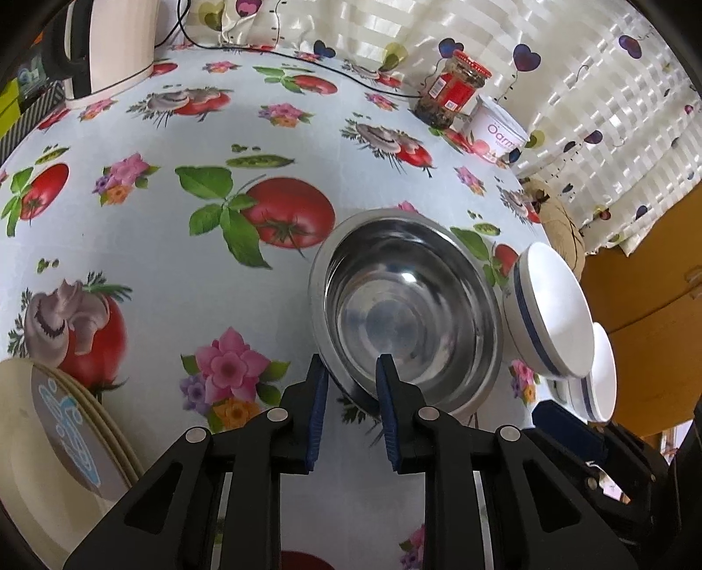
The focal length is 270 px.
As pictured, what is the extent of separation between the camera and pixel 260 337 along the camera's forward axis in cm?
14.2

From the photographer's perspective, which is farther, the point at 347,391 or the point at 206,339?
the point at 206,339

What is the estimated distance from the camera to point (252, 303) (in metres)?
0.147

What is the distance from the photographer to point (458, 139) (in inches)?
14.64

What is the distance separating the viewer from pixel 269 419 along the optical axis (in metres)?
0.074

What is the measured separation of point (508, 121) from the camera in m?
0.324

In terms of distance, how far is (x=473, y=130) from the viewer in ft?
1.145

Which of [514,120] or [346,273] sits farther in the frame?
[514,120]

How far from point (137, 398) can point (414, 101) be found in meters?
0.533

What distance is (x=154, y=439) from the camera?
0.319 ft

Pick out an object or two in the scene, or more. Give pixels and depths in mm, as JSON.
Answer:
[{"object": "steel bowl", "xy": [417, 307], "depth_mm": 177}, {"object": "flowered tablecloth", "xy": [175, 272], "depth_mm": 135}]

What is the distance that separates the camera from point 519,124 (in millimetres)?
375

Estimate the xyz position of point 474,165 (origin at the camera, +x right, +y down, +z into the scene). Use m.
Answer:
(0.189, -0.194, 0.343)

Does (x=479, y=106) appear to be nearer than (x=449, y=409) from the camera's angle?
No

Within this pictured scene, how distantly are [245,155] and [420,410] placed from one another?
0.215 m

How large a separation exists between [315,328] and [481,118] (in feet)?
1.397

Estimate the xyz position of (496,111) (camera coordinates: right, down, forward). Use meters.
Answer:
(0.239, -0.297, 0.314)
